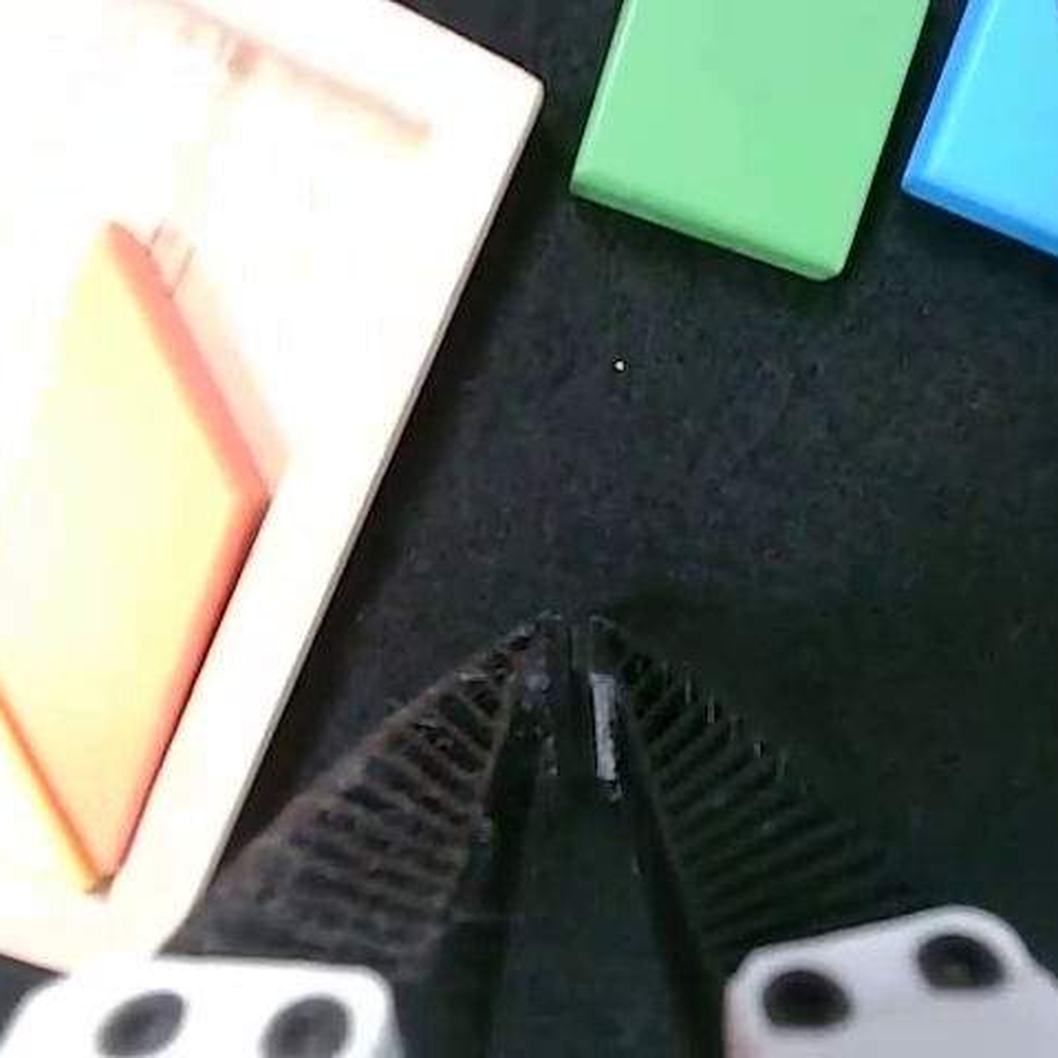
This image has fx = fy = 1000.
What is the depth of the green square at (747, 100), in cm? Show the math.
Actual span ≈ 3.5 cm
Endpoints: (609, 56), (882, 144)
Apparent span = sqrt((882 - 609)^2 + (144 - 56)^2) = 287 px
Distance from the camera = focal length * actual span / apparent span = 1000 * 3.5 / 287 = 12.2 cm
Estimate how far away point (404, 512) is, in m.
0.129
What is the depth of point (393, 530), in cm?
12.9
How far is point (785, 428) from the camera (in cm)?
13.6
